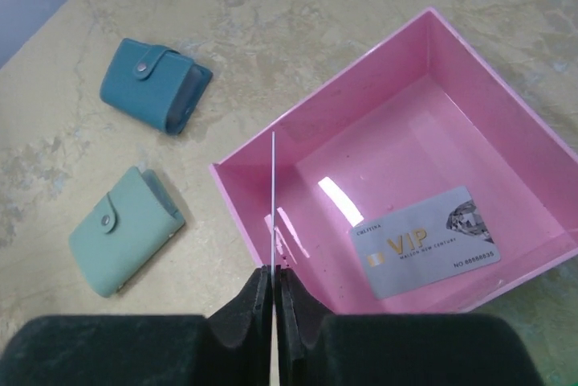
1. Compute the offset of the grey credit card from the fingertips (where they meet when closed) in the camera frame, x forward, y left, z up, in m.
(0.094, -0.100, 0.002)
